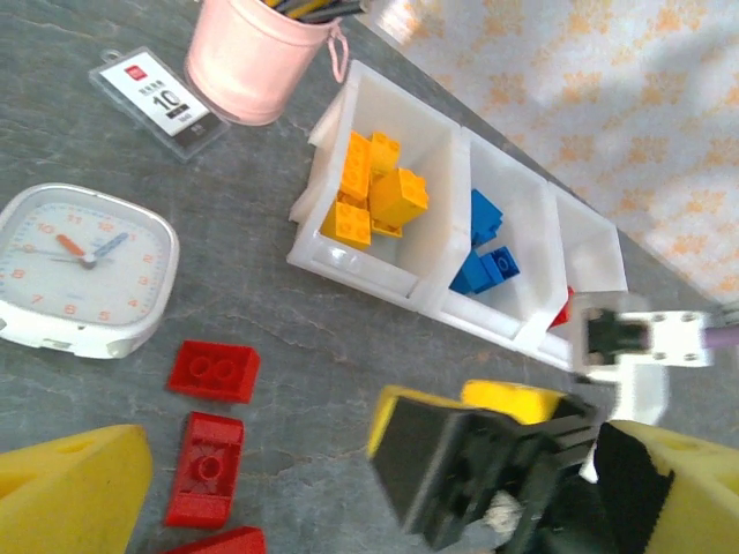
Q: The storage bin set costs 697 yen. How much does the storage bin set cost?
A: The storage bin set costs 697 yen.
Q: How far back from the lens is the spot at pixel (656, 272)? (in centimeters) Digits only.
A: 73.0
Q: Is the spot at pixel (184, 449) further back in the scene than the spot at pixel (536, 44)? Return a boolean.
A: False
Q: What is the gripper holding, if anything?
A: Nothing that can be seen
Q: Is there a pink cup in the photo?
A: Yes, there is a pink cup near the top of the photo.
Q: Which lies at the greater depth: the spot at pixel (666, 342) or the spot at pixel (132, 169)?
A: spot at pixel (132, 169)
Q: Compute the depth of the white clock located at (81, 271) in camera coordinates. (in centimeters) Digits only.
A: 25.2
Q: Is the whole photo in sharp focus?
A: No, some parts are blurry, especially the black and yellow device near the bottom.
